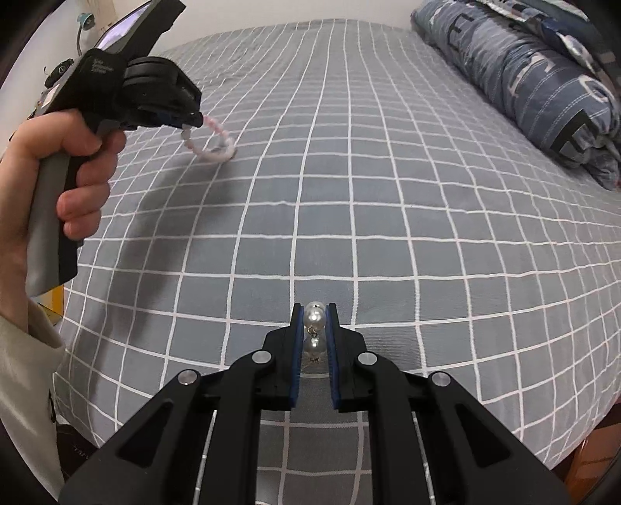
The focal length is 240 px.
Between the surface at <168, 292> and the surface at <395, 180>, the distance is 25 centimetres.
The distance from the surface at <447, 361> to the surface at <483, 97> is 67 centimetres.
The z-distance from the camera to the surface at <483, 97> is 42 centimetres.
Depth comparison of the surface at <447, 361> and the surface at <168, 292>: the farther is the surface at <168, 292>.
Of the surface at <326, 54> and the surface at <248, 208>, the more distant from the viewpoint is the surface at <326, 54>.
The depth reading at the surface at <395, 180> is 23 centimetres.
